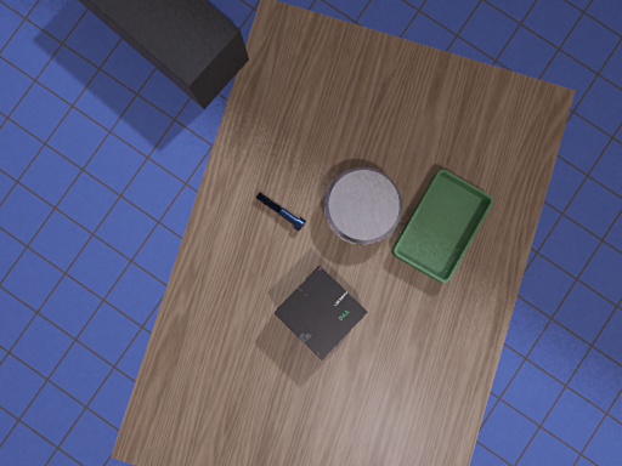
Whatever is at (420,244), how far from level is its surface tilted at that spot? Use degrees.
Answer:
0°
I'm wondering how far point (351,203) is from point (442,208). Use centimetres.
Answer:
11 cm
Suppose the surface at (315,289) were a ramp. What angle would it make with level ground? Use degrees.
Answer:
0°
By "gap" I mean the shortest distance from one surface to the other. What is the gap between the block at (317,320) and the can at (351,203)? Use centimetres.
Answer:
4 cm
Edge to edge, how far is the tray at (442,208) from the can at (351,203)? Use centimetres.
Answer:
1 cm
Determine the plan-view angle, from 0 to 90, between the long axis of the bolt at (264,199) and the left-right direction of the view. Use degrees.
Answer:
35°
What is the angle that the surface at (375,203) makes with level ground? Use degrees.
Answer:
0°
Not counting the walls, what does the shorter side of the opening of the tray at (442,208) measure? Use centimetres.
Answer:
6 cm
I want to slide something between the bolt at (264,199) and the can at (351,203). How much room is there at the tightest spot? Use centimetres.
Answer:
2 cm
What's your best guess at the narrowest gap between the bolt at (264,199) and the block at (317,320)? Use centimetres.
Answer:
4 cm
